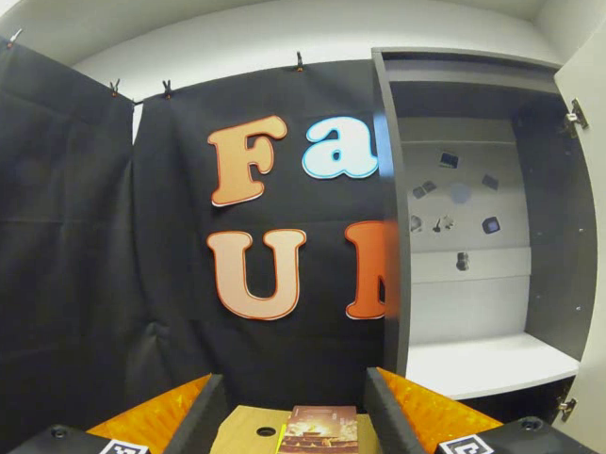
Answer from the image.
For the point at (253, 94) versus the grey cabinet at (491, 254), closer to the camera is the grey cabinet at (491, 254).
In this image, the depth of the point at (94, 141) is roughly 82.5 centimetres.
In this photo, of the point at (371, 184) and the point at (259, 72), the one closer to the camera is the point at (371, 184).
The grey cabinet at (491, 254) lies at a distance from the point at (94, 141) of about 125.9 centimetres.
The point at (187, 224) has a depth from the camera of 101.0 centimetres.
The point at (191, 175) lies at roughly 101.5 centimetres from the camera.
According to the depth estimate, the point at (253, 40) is 150.8 centimetres from the camera.
